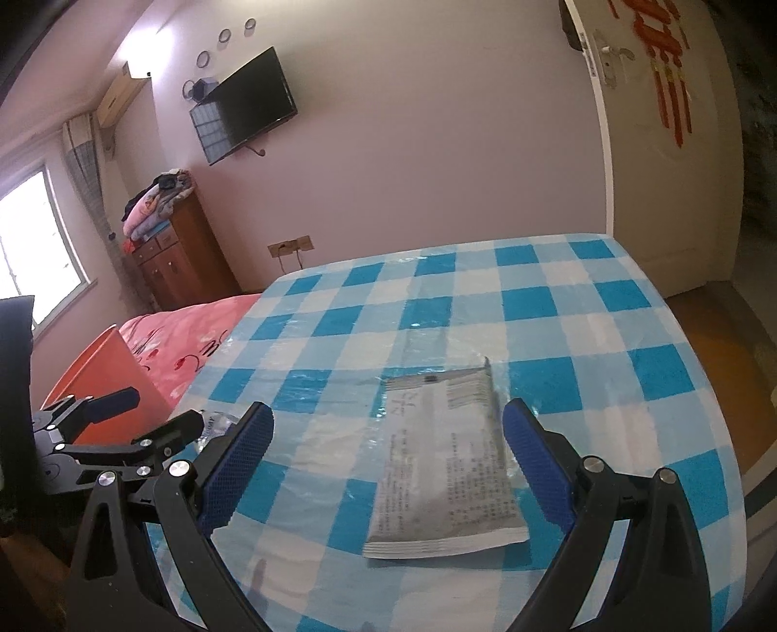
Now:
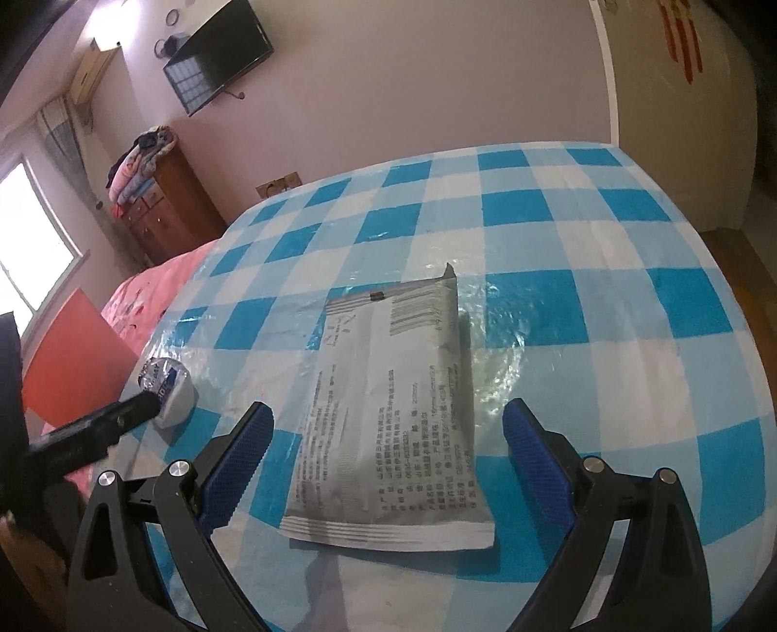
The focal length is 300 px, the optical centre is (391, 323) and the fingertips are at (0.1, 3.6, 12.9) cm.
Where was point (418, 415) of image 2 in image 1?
[476, 461]
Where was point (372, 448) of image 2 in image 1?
[444, 485]
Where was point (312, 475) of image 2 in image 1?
[395, 508]
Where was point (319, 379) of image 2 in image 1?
[392, 440]
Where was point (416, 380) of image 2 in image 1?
[472, 439]
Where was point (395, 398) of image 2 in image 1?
[458, 451]
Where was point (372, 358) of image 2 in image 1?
[437, 425]
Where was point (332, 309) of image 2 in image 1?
[391, 386]
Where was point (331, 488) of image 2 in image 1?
[412, 516]
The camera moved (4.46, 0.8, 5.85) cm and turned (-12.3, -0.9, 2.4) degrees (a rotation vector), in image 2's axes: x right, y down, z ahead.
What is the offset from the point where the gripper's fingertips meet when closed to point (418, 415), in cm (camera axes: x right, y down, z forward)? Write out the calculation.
Match in image 1: (476, 461)
Lens distortion: too large to triangulate
Estimated depth ≈ 11.1 cm
Right of the camera = (x − centre x) × depth / focal length = (418 − 391) × 11.1 / 300 = 1.0 cm
Down from the camera = (y − centre y) × depth / focal length = (415 − 323) × 11.1 / 300 = 3.4 cm
Offset = (right, down, depth) − fingertips = (1.0, 3.4, 11.1) − (0.1, 3.6, 12.9) = (0.9, -0.2, -1.8) cm
Between the fingers? yes
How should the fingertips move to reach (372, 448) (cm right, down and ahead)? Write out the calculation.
Match in image 1: (444, 485)
Lens distortion: too large to triangulate
Estimated depth ≈ 11.2 cm
Right of the camera ≈ -0.7 cm
Down from the camera ≈ 5.0 cm
Offset = (right, down, depth) − fingertips = (-0.7, 5.0, 11.2) − (0.1, 3.6, 12.9) = (-0.8, 1.4, -1.7) cm
Between the fingers? yes
